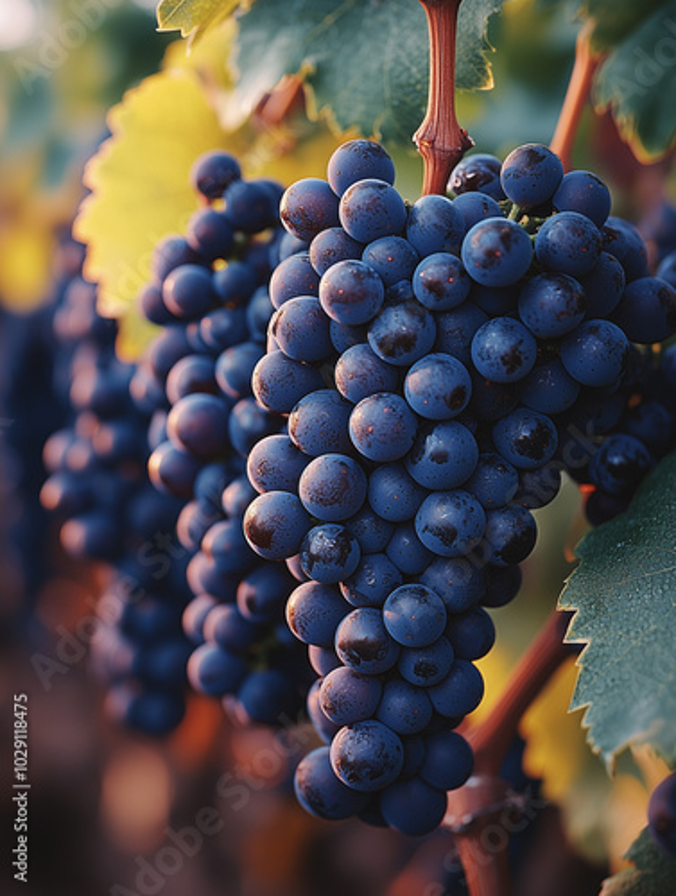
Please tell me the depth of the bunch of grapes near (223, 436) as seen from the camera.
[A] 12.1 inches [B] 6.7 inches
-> [A]
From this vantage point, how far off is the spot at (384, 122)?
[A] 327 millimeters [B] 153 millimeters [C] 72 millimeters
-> [A]
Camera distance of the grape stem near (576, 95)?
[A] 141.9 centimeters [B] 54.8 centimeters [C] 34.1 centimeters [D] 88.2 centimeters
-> [C]
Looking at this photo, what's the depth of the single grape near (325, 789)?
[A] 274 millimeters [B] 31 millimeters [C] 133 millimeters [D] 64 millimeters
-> [A]
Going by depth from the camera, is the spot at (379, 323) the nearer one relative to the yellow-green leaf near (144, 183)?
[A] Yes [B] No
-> [A]
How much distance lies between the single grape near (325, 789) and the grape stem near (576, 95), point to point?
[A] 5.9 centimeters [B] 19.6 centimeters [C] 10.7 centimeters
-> [B]
